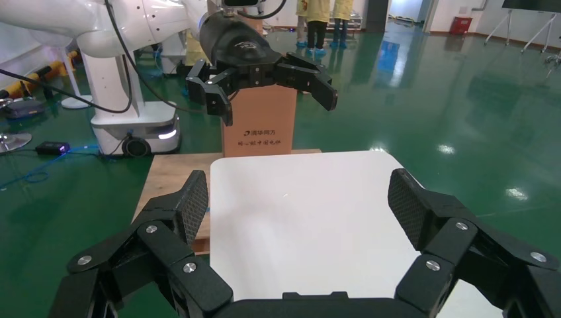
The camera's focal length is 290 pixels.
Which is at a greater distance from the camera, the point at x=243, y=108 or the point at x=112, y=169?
point at x=112, y=169

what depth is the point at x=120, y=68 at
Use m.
1.34

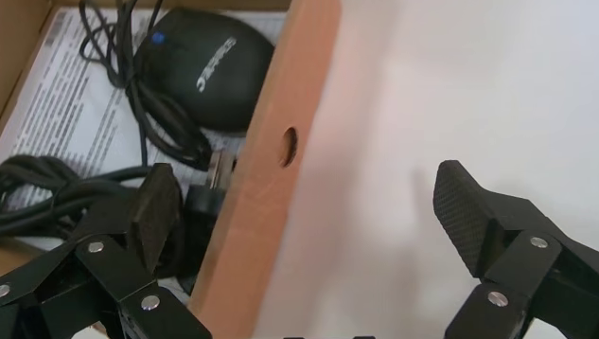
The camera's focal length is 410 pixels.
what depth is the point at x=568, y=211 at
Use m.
0.17

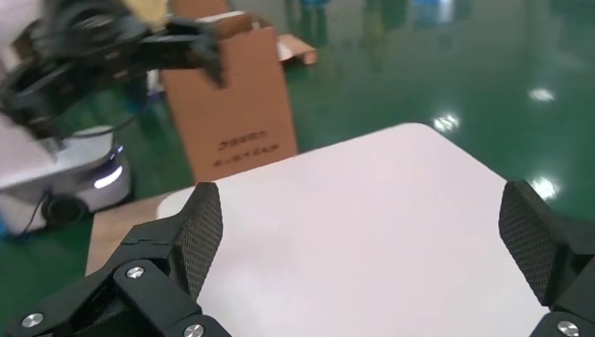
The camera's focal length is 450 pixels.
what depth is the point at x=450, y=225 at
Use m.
0.65

